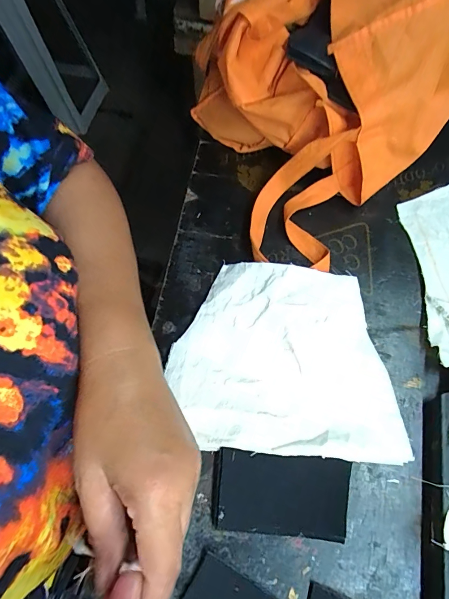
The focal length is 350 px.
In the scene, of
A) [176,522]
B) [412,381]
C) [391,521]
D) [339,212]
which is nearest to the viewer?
[176,522]

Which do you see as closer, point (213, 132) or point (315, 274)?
point (315, 274)

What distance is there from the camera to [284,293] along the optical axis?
13.32 inches

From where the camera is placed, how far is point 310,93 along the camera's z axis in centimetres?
32.5

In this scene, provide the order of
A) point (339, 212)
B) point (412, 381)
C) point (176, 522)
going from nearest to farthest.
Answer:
1. point (176, 522)
2. point (412, 381)
3. point (339, 212)

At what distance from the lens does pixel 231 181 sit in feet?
1.356

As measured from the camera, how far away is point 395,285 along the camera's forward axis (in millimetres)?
362

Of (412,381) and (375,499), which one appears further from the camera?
(412,381)

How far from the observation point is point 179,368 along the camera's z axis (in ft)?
1.072

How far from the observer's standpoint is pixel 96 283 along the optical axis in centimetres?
27.9

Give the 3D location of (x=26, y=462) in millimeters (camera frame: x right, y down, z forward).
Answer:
(-117, 97, 230)

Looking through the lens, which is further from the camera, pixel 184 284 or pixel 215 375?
pixel 184 284

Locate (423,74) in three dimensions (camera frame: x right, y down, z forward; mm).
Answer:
(190, -215, 307)

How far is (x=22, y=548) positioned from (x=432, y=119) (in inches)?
18.63

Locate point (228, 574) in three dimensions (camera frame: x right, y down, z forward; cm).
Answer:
(0.5, 20.8, 27.7)

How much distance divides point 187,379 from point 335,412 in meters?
0.134

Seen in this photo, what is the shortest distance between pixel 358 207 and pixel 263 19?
0.217m

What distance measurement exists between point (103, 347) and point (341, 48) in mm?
334

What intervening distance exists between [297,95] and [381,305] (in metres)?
0.231

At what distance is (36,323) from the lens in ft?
0.719

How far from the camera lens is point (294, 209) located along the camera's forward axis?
1.243 feet

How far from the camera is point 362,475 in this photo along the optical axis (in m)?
0.297

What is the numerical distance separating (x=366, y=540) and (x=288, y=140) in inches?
15.08
